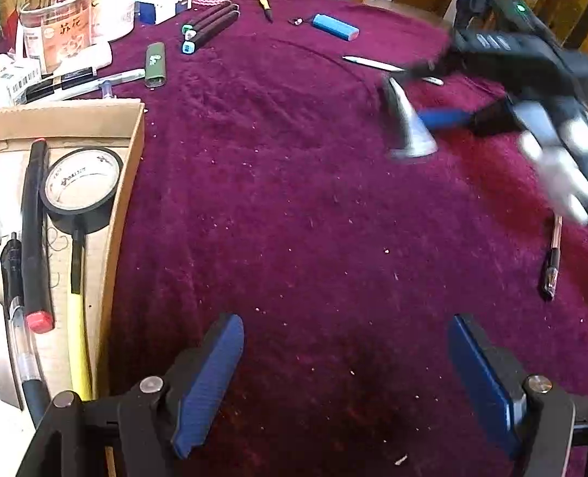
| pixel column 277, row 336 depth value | 0.162 meters |
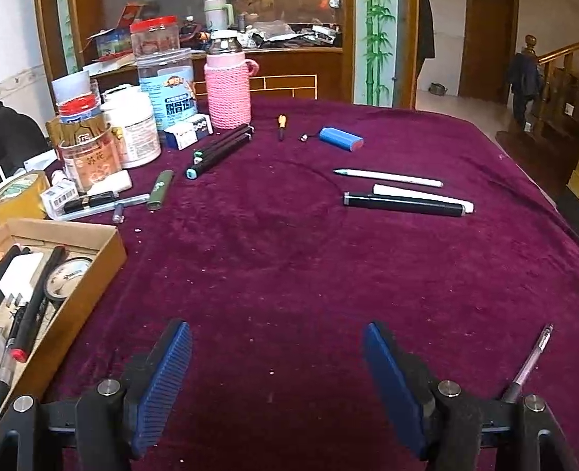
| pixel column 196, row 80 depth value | 1.135 meters |
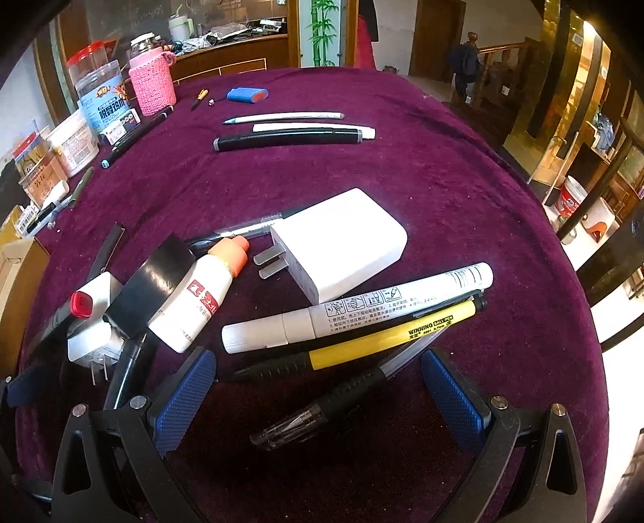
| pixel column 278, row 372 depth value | 0.102 meters |
